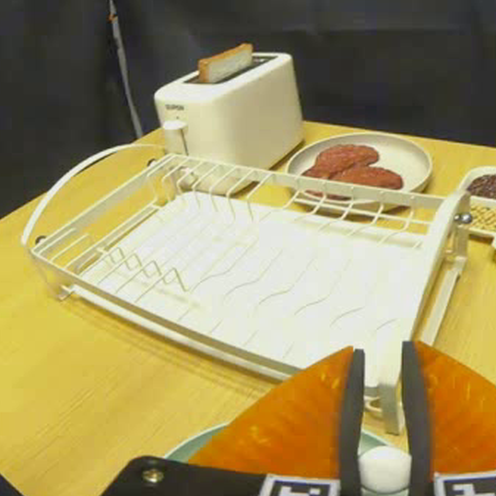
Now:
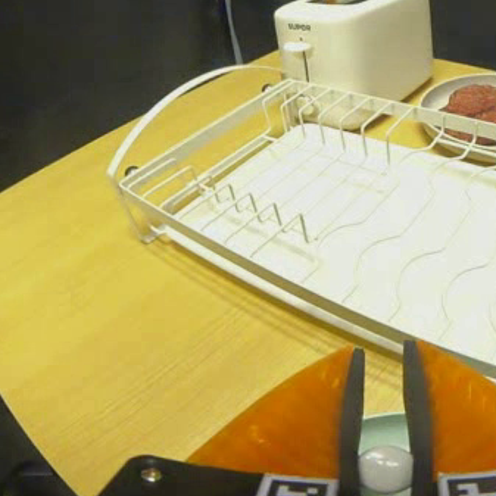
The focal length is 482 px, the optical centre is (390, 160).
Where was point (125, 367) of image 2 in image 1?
[53, 399]
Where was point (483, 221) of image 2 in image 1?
[335, 264]
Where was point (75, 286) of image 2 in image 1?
[7, 336]
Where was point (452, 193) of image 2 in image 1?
[303, 242]
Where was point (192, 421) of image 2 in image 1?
[108, 437]
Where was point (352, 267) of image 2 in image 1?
[225, 309]
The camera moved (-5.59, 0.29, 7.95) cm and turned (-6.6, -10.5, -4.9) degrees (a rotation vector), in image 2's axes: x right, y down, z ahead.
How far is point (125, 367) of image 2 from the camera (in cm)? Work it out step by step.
Same point in image 1: (53, 399)
Lens distortion: too large to triangulate
Depth by eye ~ 28.1 cm
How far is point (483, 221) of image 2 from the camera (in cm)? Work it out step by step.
Same point in image 1: (335, 264)
Lens distortion: too large to triangulate
Depth by eye ~ 41.4 cm
